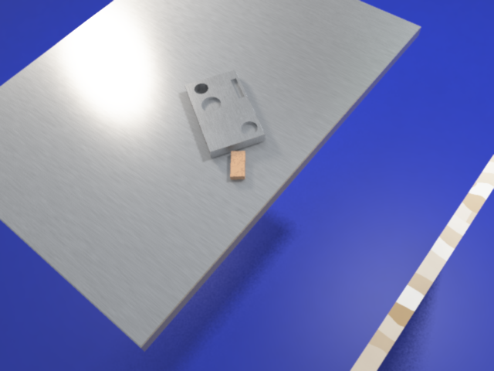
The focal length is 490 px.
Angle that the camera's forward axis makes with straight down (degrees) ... 32°
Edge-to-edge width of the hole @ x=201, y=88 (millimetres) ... 32 millimeters
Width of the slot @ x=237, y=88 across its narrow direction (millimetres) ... 13 millimeters
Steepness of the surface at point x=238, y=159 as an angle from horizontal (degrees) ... 0°
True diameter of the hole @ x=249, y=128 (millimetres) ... 35 millimeters
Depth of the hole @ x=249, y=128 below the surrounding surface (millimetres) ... 7 millimeters
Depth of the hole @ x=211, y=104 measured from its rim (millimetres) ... 6 millimeters
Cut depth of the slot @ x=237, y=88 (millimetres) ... 6 millimeters
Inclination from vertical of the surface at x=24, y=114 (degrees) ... 90°
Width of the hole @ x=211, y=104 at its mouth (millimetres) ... 43 millimeters
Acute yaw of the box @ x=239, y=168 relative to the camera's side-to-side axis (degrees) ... 89°
